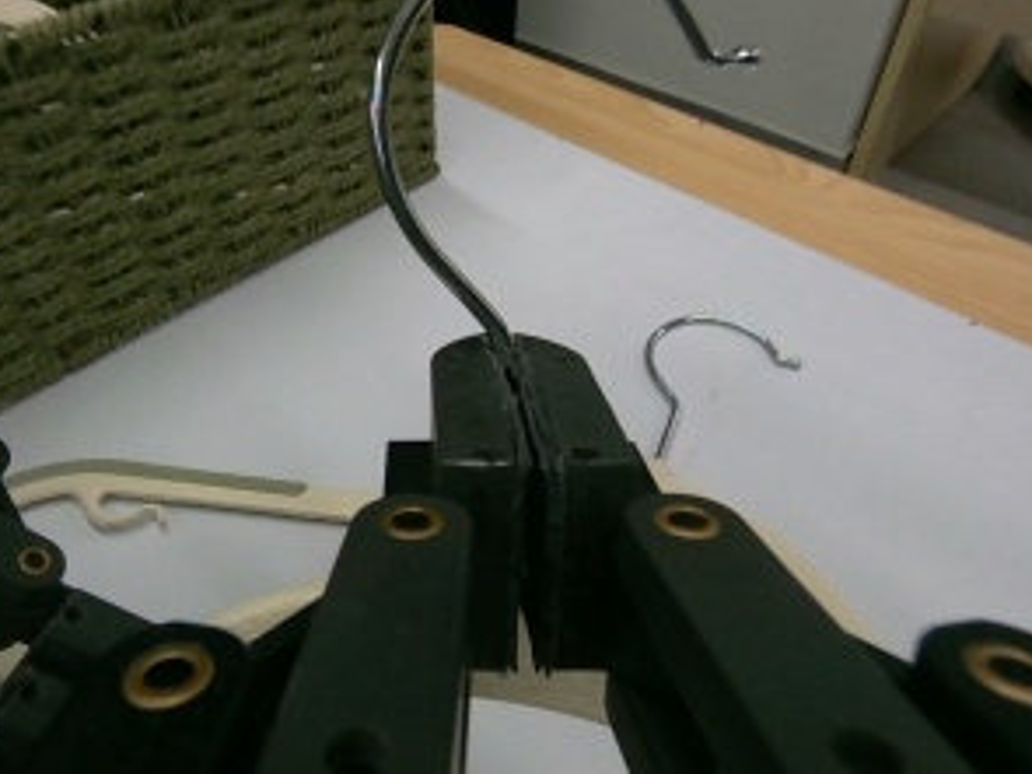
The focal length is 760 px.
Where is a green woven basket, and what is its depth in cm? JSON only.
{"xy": [54, 190], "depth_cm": 24.8}
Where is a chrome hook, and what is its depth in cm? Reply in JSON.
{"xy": [778, 358], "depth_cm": 27.0}
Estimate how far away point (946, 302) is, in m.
0.317
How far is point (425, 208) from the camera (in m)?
0.351
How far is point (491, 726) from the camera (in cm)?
19.0
